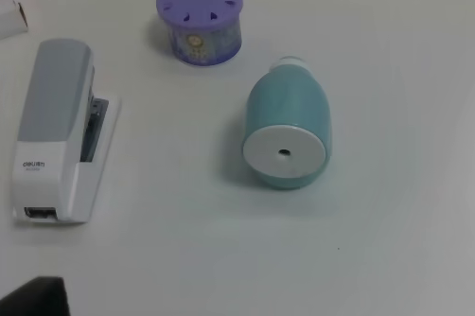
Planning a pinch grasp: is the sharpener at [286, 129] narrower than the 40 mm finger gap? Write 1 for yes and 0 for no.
0

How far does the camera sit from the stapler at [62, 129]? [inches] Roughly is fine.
~15 in

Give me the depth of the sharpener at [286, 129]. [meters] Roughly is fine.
~0.39 m

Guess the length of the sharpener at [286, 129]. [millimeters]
~101 mm

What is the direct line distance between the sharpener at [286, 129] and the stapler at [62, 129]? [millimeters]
~150 mm

